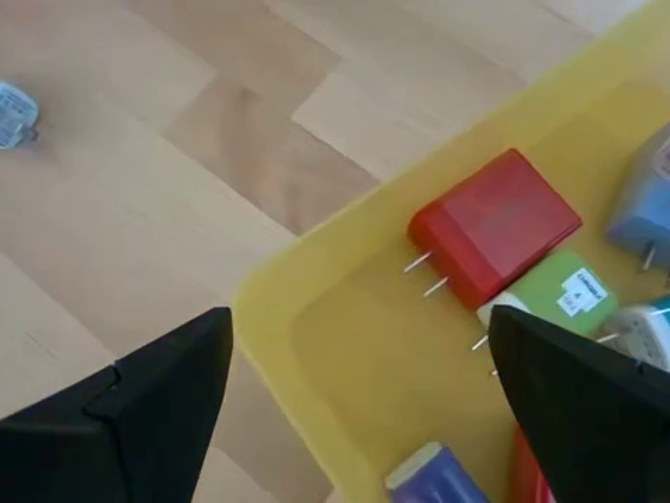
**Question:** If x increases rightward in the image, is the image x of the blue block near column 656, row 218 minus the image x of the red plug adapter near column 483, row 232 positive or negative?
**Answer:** Positive

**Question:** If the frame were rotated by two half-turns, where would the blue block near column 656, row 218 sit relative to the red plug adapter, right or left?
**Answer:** Right

